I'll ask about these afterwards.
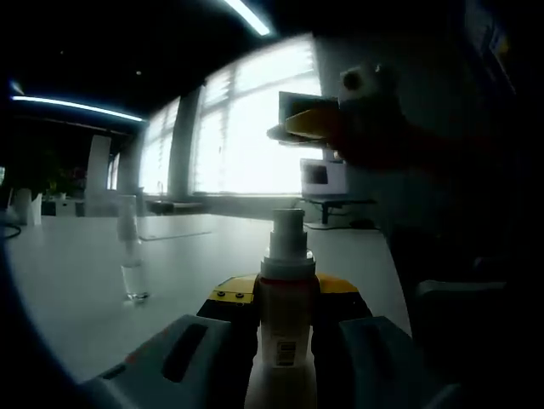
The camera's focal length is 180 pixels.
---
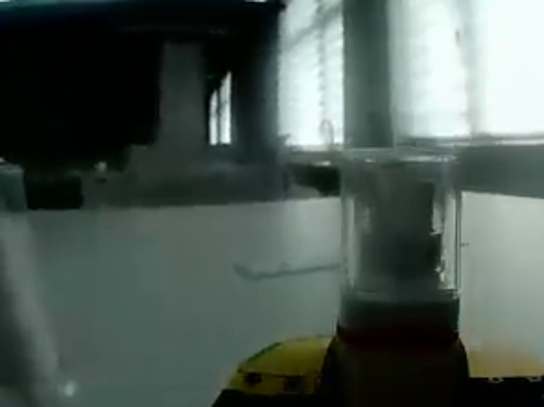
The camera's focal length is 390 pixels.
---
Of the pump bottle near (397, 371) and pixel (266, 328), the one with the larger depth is pixel (266, 328).
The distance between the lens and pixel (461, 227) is 2 feet.
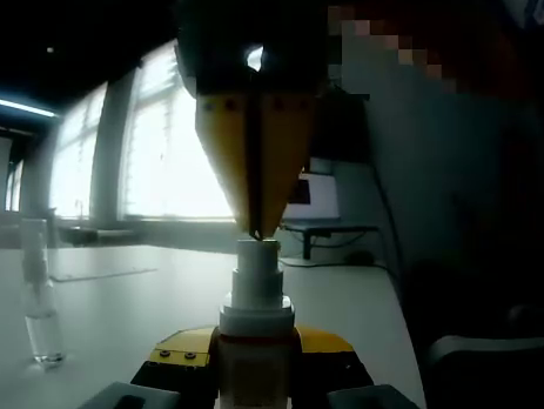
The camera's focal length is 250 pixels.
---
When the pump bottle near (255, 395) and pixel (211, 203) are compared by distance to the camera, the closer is the pump bottle near (255, 395).
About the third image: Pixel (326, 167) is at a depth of 4 feet.
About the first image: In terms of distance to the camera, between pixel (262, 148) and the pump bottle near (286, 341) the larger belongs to pixel (262, 148).
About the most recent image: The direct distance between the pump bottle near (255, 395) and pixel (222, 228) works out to 5 feet.
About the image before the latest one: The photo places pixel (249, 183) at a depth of 10 feet.
